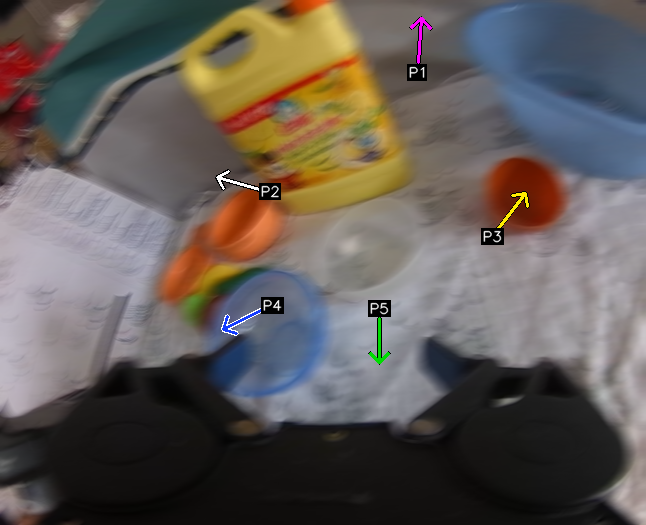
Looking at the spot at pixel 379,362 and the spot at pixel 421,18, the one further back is the spot at pixel 421,18.
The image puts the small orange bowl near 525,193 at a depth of 21 cm.
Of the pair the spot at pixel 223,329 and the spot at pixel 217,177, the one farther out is the spot at pixel 217,177.
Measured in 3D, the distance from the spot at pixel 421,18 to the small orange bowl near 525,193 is 26 cm.
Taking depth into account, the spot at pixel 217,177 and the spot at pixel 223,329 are 34 cm apart.
